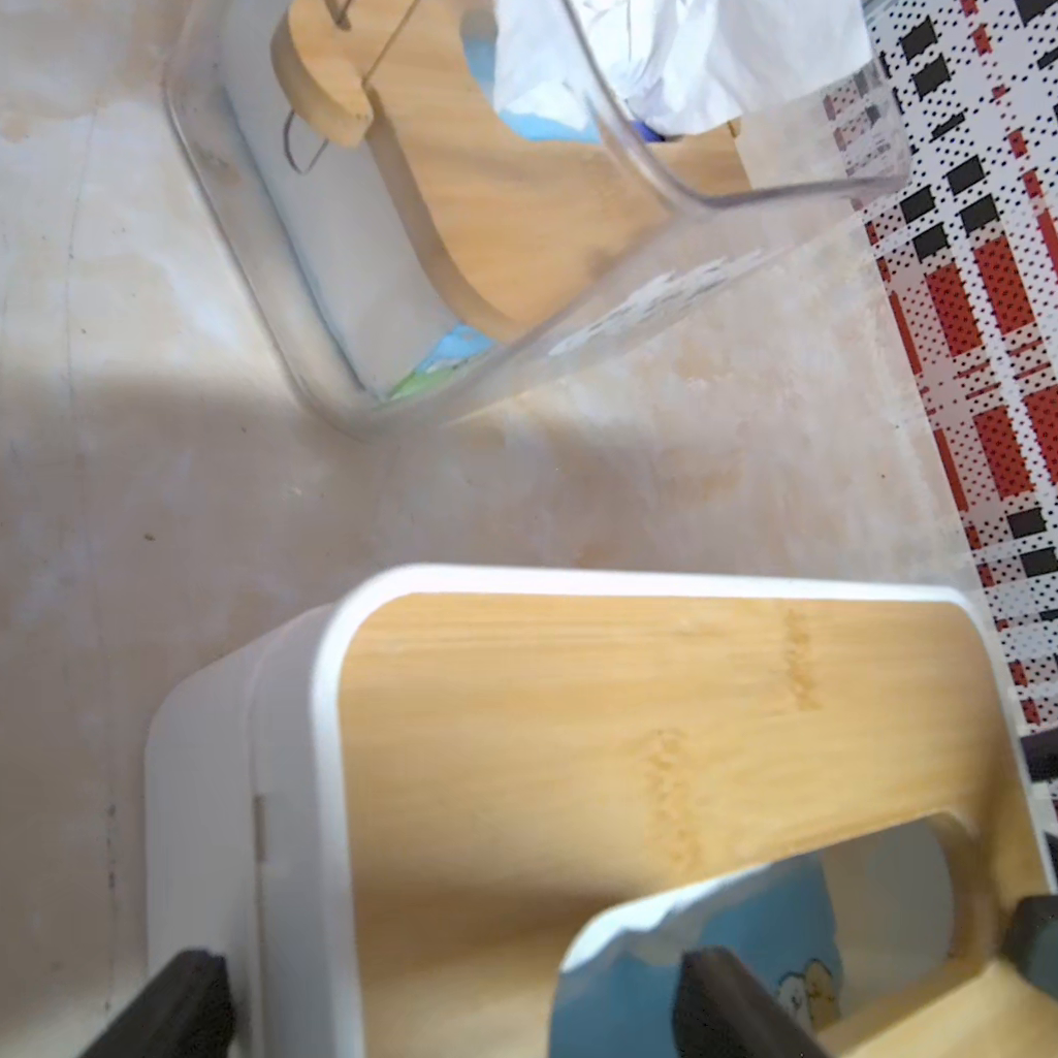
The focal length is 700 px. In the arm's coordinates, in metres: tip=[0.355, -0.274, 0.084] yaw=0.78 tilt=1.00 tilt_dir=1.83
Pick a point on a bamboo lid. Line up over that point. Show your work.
Bamboo lid: pixel (574, 716)
Spot straight below the gripper: (450, 992)
Offset right in the image ≈ 0.013 m
Offset up in the image ≈ 0.035 m
Image right, in the arm's axes = (cos(yaw), sin(yaw)) = (cos(0.78), sin(0.78)) = (0.711, 0.703)
Image up, in the arm's axes = (-sin(yaw), cos(yaw)) = (-0.703, 0.711)
Move = offset right * image right + offset up * image up = 0.013 * (0.711, 0.703) + 0.035 * (-0.703, 0.711) = (-0.015, 0.034) m
Goal = tip + move = (0.355, -0.274) + (-0.015, 0.034) = (0.340, -0.240) m
Length of the move = sqrt((-0.015)^2 + 0.034^2) = 0.037 m
Lined up to begin with (within 0.02 m)? 0.037 >= 0.02, so no
